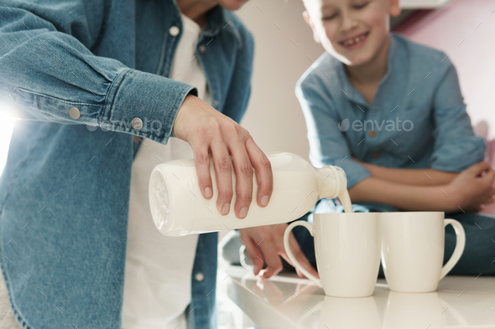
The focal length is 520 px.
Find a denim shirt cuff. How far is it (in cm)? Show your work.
Location: (143, 105)
Endpoints: (101, 112), (196, 95)
Span in the image = sqrt((196 - 101)**2 + (112 - 95)**2) = 97 px
Actual span ~ 10.5 cm
Distance = focal length * actual span / span in the image = 520 * 10.5 / 97 = 56.3 cm
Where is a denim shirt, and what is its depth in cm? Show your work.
Location: (392, 115)
Endpoints: (303, 110), (469, 119)
Span in the image = sqrt((469 - 303)**2 + (119 - 110)**2) = 166 px
Actual span ~ 33.7 cm
Distance = focal length * actual span / span in the image = 520 * 33.7 / 166 = 105.6 cm
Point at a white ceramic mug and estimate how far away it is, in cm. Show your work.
Location: (343, 252)
Endpoints: (324, 213), (365, 296)
Span in the image = sqrt((365 - 324)**2 + (296 - 213)**2) = 93 px
Actual span ~ 11.0 cm
Distance = focal length * actual span / span in the image = 520 * 11.0 / 93 = 61.5 cm
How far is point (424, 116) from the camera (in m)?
1.037
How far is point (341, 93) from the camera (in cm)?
106.7
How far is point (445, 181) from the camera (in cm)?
97.9
